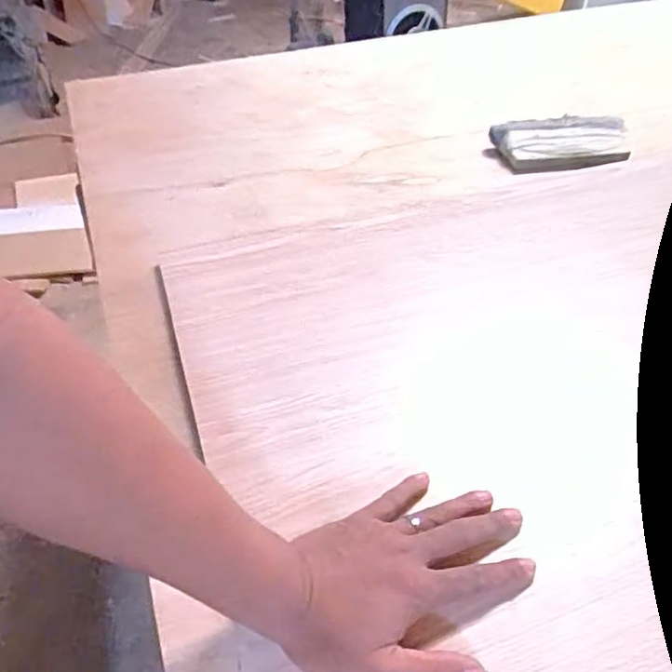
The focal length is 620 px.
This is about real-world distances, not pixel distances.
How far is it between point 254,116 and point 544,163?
47.8 centimetres

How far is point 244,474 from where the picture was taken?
0.508m

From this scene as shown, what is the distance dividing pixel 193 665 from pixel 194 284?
1.304ft

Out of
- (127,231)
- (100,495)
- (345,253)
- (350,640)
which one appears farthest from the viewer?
(127,231)

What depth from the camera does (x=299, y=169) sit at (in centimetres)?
90.6

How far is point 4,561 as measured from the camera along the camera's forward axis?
136.3 cm

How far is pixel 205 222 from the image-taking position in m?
0.801

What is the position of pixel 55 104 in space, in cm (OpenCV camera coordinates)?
(-112.9, -93.0, 250.8)

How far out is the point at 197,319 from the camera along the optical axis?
645 millimetres

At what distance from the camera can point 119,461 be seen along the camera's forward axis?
289 mm

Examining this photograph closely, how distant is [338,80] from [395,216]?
0.466 m

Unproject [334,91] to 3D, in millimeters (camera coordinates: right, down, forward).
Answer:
(-2, -435, 1111)

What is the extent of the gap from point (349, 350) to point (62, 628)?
1033 millimetres

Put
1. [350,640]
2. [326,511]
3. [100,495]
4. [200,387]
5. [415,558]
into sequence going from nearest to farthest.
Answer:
[100,495]
[350,640]
[415,558]
[326,511]
[200,387]

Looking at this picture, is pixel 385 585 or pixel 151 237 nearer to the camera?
pixel 385 585

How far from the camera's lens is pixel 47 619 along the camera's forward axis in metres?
1.274

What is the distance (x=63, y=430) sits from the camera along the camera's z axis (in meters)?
0.266

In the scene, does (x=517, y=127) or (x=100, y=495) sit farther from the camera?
(x=517, y=127)

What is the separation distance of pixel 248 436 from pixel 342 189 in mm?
439

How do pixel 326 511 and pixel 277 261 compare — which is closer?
pixel 326 511

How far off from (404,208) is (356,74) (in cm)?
46.6

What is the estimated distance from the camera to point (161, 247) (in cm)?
76.1

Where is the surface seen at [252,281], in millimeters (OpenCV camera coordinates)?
(-93, -61, 698)
